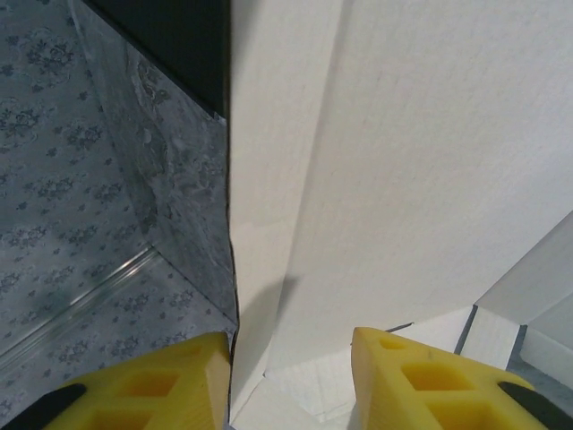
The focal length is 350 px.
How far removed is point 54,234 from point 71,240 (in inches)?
1.44

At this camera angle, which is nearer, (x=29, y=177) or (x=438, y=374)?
(x=438, y=374)

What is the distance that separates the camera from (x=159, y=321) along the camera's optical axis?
0.675m

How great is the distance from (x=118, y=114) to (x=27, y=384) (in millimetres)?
491

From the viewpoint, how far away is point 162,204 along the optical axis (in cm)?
53.6

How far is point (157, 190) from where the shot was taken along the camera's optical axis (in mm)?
518

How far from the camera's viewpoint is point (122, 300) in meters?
0.692

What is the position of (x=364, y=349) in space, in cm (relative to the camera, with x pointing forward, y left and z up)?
(8.0, -1.8, -3.1)

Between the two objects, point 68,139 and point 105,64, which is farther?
point 68,139

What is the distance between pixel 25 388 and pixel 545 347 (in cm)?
73.3

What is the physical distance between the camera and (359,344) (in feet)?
0.280

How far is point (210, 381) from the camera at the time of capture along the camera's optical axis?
76 millimetres

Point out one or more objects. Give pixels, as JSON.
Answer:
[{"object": "white upright panel", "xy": [358, 161]}]

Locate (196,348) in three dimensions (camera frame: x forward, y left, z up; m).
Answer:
(0.080, 0.021, -0.031)

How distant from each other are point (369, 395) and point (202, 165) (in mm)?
335

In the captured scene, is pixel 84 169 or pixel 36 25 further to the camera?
pixel 84 169

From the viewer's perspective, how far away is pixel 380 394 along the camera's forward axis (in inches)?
2.69

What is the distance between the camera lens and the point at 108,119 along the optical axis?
0.483 m
